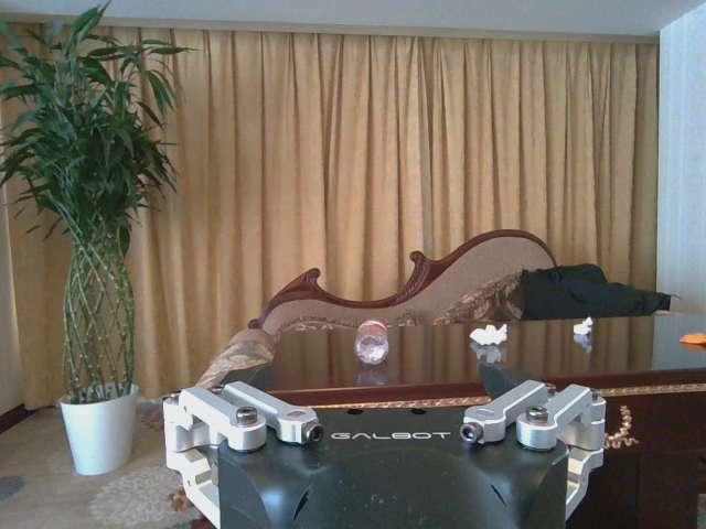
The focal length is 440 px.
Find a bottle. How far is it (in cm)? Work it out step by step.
Location: (371, 338)
Edge pixels: (355, 342), (387, 342)
Apparent size = 387 − 355 = 32 px
Real size ≈ 6.1 cm
Depth = focal length × real size / apparent size = 440 × 6.1 / 32 = 83.9 cm
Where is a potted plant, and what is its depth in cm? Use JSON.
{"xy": [89, 159], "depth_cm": 188.8}
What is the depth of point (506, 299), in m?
2.108
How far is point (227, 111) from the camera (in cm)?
268.6
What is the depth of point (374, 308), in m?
2.295
